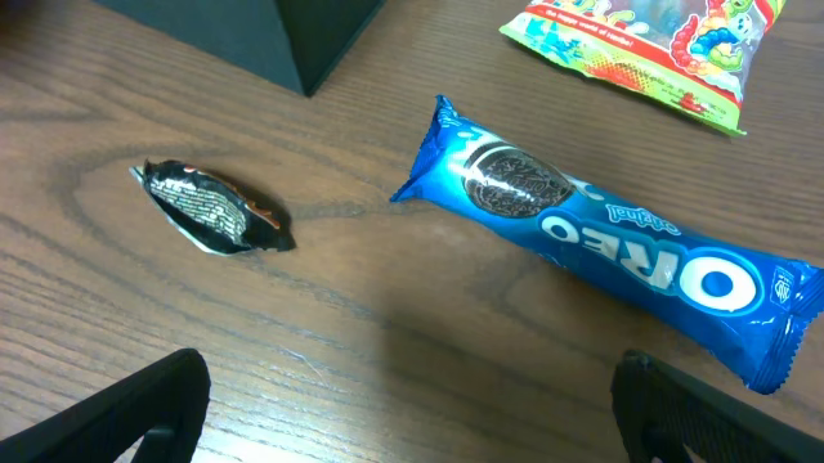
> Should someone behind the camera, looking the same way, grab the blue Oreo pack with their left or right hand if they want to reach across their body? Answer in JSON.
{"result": "left"}
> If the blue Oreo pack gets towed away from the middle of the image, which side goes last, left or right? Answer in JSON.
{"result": "left"}
